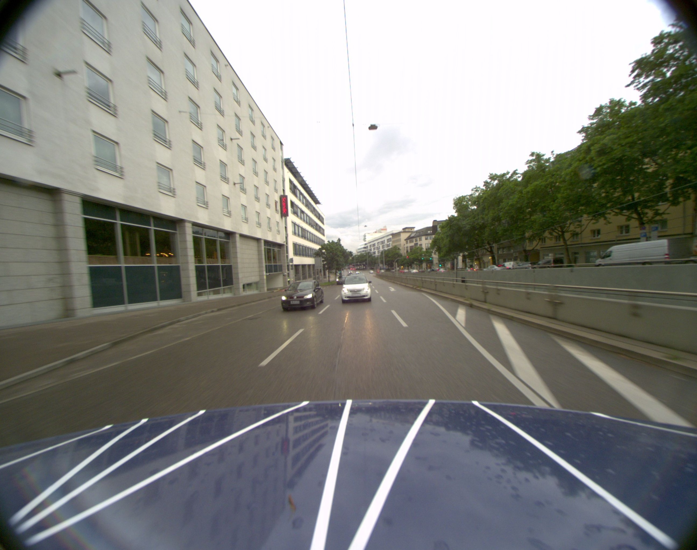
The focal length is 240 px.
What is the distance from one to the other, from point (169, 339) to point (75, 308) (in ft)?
19.2

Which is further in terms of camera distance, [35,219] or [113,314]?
[113,314]

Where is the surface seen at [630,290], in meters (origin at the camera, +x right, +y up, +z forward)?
(13.83, -0.61, 12.05)

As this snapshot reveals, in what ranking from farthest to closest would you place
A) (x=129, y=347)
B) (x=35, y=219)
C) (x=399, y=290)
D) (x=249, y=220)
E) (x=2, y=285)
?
(x=249, y=220) > (x=399, y=290) > (x=35, y=219) > (x=2, y=285) > (x=129, y=347)

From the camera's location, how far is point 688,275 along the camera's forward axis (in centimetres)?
984

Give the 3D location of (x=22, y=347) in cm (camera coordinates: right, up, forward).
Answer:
(-786, -168, 588)

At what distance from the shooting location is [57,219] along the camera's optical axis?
366 inches

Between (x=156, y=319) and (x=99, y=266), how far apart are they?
4307 mm

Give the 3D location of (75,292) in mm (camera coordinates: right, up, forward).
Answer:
(-10715, -561, 9547)

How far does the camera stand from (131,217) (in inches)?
494

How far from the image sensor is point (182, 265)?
15769mm

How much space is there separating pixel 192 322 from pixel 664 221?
4683 centimetres

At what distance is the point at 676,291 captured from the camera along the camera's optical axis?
33.7ft

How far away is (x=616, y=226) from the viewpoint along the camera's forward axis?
33.0 metres

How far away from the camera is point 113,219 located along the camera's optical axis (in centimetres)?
1158

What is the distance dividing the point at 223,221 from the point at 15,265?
12.4m

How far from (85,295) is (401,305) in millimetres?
13262

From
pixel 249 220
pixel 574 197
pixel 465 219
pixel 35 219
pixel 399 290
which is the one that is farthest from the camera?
pixel 465 219

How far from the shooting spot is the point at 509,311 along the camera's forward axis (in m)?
7.93

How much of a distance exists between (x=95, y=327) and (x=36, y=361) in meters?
3.60

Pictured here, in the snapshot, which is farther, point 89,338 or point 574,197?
point 574,197

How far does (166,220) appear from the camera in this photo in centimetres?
1488

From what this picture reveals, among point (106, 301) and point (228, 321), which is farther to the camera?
point (106, 301)
